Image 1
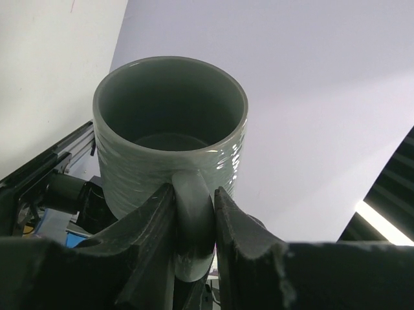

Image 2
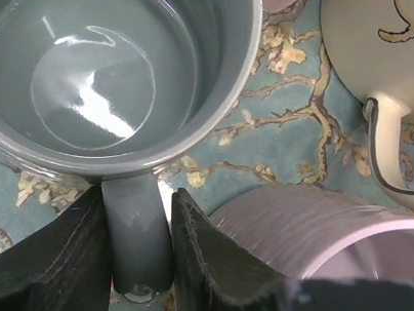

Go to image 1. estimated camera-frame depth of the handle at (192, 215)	12.0 cm
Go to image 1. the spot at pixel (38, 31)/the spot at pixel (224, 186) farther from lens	the spot at pixel (38, 31)
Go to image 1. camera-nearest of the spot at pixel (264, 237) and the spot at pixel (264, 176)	the spot at pixel (264, 237)
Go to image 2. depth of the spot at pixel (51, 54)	14.6 cm
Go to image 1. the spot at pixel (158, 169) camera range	14.3 cm
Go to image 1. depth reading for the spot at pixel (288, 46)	74.2 cm
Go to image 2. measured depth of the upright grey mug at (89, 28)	14.9 cm
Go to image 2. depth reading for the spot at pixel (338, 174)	22.5 cm
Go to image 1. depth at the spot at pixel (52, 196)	44.2 cm
